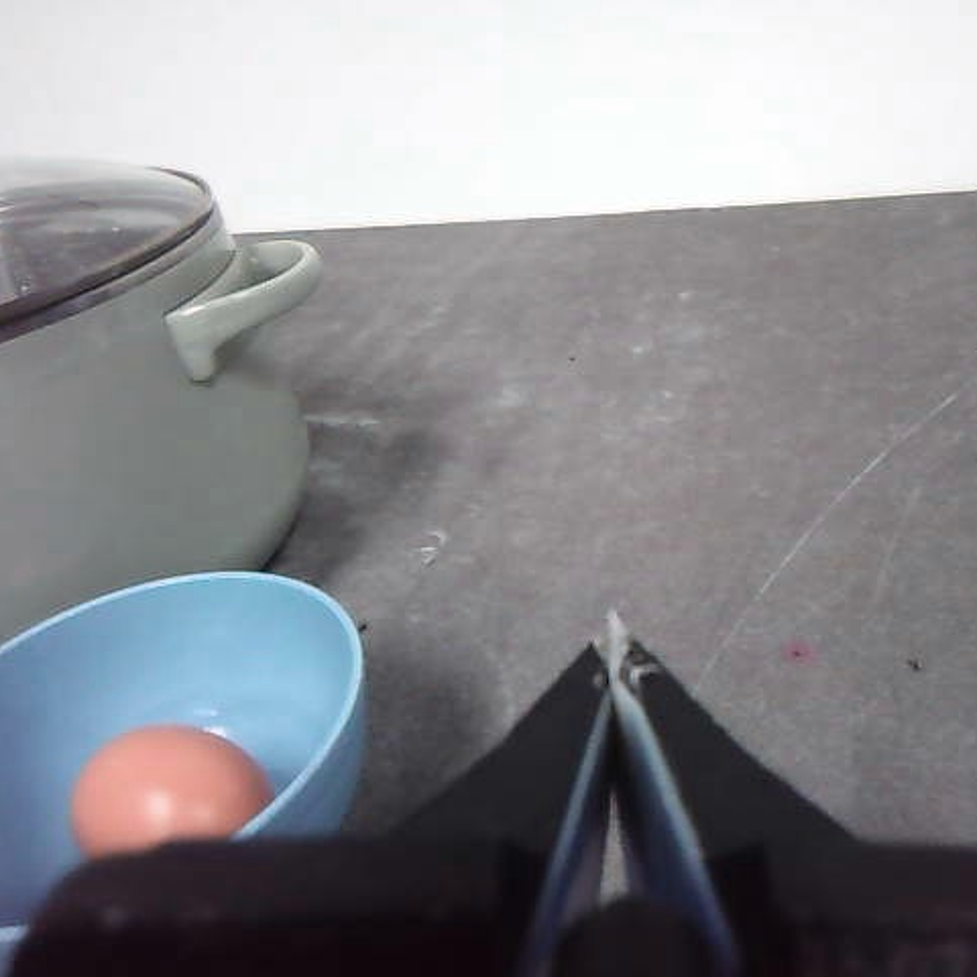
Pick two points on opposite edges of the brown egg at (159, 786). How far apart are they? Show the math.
Actual size ≈ 5.0 cm
Edge pixels: (70, 800), (265, 770)
Size in the image = √((265 - 70)² + (800 - 770)²) = 197 px
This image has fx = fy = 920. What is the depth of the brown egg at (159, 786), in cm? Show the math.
Depth = focal length · actual size / size in the image = 920 · 5.0 / 197 = 23.4 cm
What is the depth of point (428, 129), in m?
0.769
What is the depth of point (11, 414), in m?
0.262
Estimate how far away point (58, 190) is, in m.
0.403
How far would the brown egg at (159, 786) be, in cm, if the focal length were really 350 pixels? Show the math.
Depth = focal length · actual size / size in the image = 350 · 5.0 / 197 = 8.9 cm
